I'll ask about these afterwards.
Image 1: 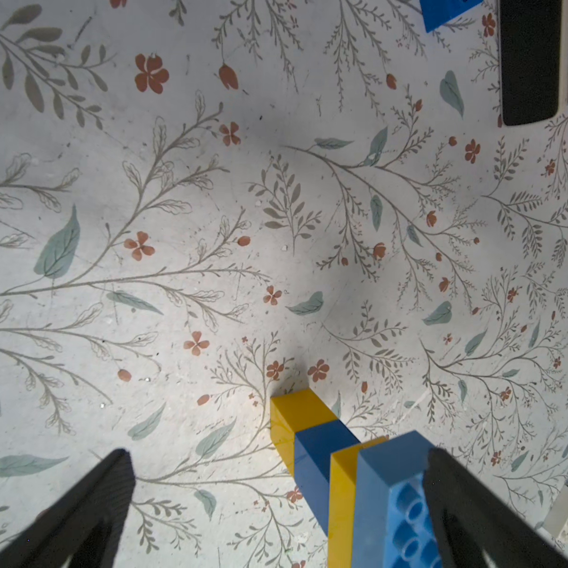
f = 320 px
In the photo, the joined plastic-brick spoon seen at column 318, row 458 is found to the right of the gripper.
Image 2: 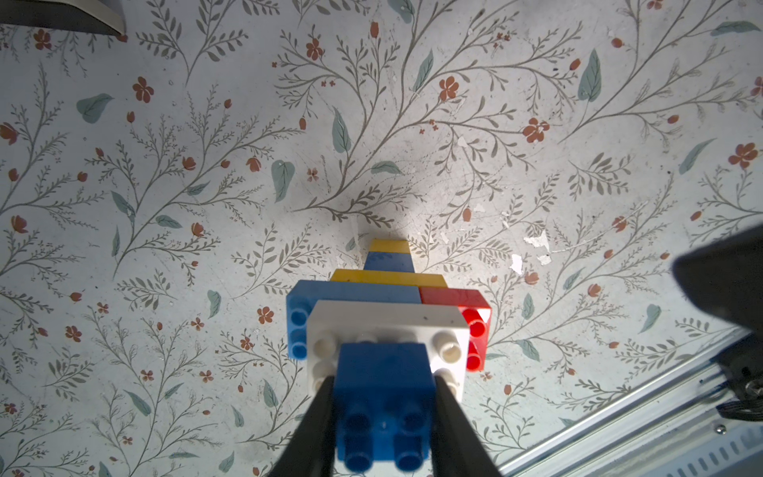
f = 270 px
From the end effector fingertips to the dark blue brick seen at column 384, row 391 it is 0.8 inches.
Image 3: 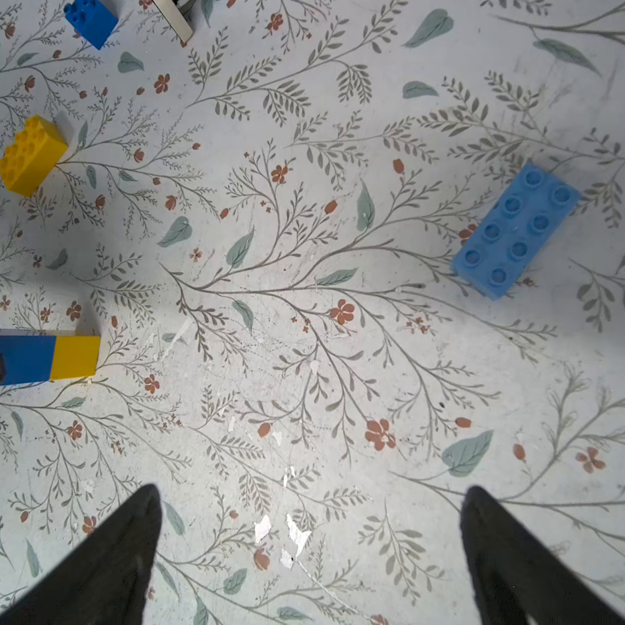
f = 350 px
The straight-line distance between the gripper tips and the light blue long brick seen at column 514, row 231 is 6.6 inches.
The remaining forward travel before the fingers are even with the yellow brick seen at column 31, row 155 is 10.8 inches.
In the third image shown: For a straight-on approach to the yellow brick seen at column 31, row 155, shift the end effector 10.1 inches left and 2.3 inches up.
